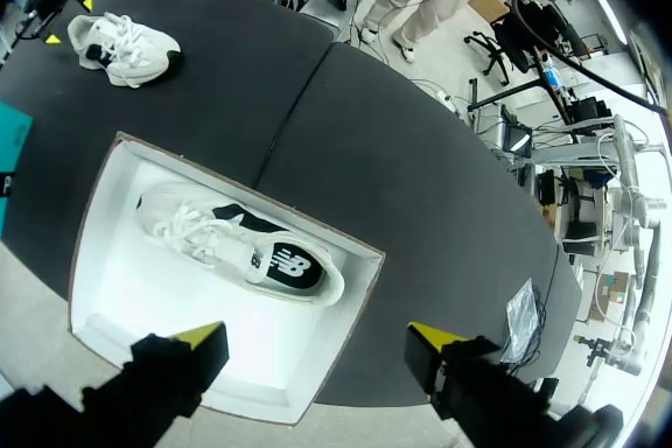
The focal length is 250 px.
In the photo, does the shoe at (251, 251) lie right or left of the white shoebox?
right
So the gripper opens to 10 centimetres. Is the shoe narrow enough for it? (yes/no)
yes
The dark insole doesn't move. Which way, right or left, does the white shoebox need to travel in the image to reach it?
right
